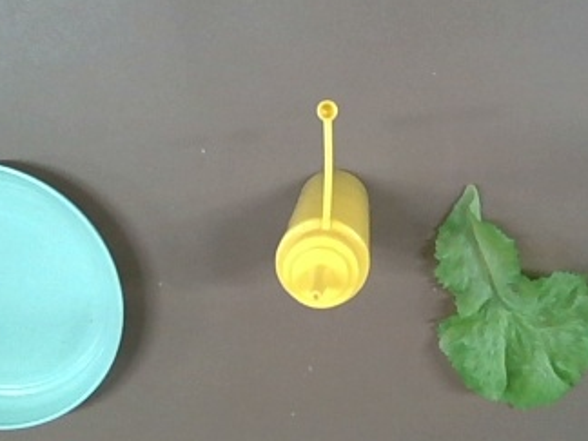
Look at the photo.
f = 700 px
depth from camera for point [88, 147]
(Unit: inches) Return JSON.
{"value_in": 19.5}

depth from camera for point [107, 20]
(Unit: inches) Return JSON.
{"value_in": 18.6}

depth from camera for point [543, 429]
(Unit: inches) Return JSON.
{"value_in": 20.3}

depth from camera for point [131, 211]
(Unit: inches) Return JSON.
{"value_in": 19.8}

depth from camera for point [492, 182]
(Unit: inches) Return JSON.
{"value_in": 18.6}

